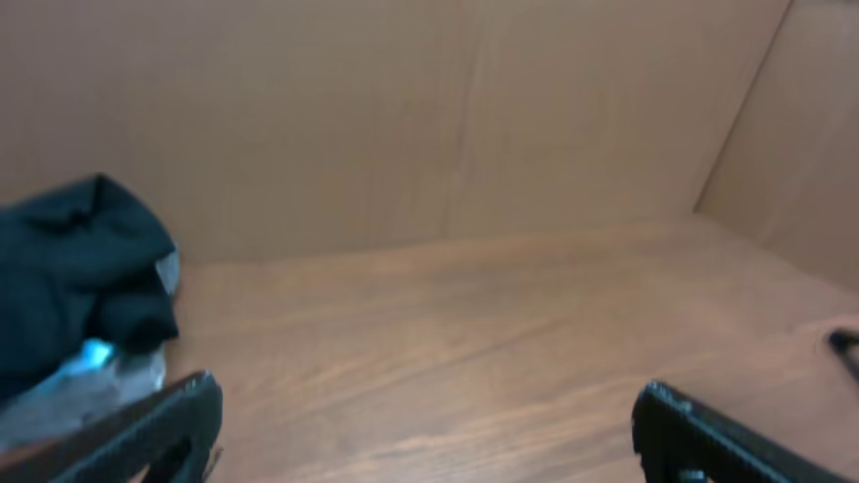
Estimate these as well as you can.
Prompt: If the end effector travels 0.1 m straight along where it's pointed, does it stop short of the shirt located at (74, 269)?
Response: Yes

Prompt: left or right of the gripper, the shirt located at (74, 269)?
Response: left

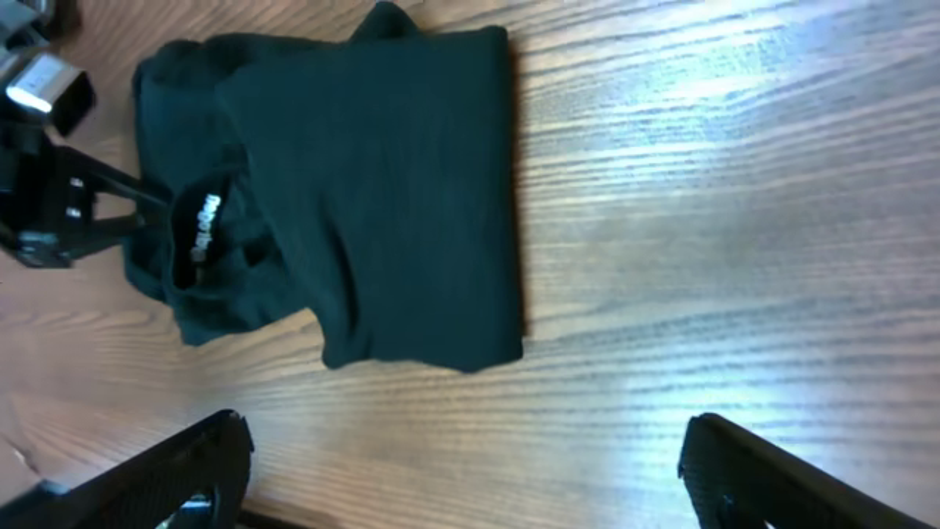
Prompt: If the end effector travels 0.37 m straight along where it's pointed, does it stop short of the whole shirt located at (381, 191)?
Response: No

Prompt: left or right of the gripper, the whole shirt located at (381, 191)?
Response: left

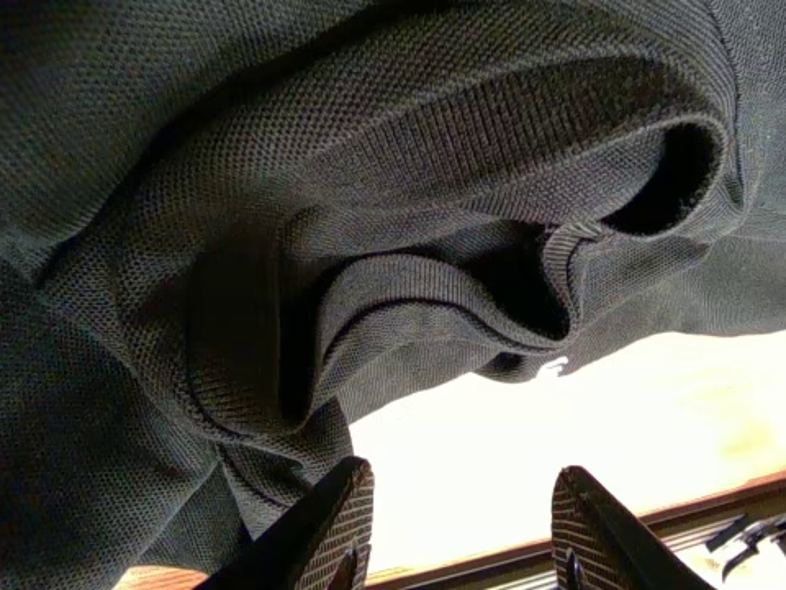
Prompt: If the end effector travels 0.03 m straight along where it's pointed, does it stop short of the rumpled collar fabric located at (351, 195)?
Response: No

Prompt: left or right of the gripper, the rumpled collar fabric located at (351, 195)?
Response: left

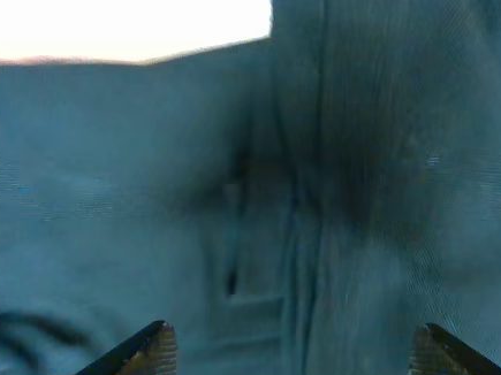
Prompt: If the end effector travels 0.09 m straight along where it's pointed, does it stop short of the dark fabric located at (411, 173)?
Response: No

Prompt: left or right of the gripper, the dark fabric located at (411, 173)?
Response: right

